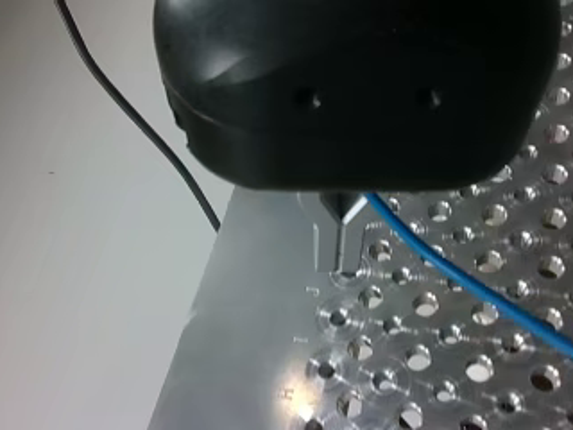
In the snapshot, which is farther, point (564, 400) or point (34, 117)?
point (34, 117)

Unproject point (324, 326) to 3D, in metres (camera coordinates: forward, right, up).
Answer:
(0.202, 0.014, -0.042)

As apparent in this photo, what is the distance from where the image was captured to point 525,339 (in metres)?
0.181

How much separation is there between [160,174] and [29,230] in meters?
0.326

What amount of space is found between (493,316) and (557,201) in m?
0.052

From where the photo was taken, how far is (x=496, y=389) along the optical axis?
0.576ft

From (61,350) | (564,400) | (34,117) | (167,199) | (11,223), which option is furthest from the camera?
(34,117)

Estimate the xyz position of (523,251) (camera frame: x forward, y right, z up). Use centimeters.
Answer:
(19.6, 8.6, -1.3)

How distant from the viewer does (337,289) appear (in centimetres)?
20.9

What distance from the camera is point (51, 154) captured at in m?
1.354

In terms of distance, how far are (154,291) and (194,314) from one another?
0.886 meters

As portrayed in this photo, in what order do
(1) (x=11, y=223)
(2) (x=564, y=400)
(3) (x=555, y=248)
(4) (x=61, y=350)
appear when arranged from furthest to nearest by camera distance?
(1) (x=11, y=223) → (4) (x=61, y=350) → (3) (x=555, y=248) → (2) (x=564, y=400)

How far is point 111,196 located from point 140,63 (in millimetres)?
387

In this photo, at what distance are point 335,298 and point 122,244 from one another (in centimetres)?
101.1

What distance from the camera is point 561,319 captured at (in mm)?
181

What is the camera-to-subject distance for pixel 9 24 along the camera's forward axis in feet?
5.611

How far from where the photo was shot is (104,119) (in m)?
1.363

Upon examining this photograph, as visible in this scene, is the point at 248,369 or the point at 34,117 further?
the point at 34,117

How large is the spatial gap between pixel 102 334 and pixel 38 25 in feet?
3.505

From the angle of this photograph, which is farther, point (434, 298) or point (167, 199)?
point (167, 199)

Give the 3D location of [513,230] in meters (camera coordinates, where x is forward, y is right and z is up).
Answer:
(0.201, 0.084, -0.006)

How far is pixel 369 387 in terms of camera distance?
18.6 cm

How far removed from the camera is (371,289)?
205mm
